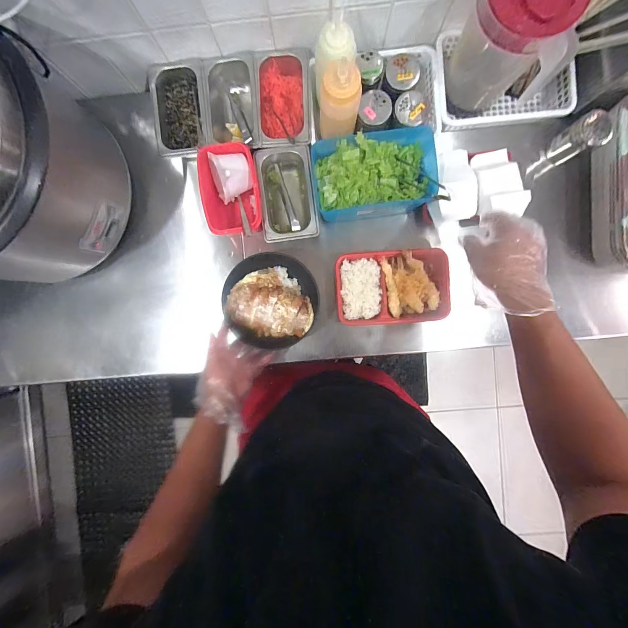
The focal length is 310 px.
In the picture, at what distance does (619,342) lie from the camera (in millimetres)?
1356

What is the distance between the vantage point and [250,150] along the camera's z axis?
58.4cm

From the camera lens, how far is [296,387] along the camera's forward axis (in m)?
0.674

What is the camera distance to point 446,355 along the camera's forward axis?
56.71 inches

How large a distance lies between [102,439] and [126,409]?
0.205 m

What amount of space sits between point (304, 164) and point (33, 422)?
1675mm

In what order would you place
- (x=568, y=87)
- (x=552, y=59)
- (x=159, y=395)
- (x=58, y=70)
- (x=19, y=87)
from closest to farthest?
(x=19, y=87), (x=552, y=59), (x=58, y=70), (x=568, y=87), (x=159, y=395)

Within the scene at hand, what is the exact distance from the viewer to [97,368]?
2.422 feet

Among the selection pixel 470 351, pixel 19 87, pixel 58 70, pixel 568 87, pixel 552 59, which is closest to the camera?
pixel 19 87

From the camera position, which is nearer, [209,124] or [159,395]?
[209,124]

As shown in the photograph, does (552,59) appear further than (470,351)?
No

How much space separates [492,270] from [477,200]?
0.746 ft

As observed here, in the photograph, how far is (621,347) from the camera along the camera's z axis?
53.40 inches

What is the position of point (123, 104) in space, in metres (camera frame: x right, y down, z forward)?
(-0.379, -0.417, 0.625)

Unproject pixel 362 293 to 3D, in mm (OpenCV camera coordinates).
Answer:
(96, -40, 618)

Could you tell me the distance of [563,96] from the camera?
0.603 meters

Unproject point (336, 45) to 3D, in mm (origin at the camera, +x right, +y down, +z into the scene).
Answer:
(35, -408, 478)

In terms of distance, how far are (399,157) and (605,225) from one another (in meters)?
0.407

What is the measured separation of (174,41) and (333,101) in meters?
0.318

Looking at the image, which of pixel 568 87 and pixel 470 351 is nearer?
pixel 568 87

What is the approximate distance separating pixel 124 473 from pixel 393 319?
174.4cm

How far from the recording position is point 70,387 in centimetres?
150.5

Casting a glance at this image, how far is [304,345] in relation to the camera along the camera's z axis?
26.63 inches
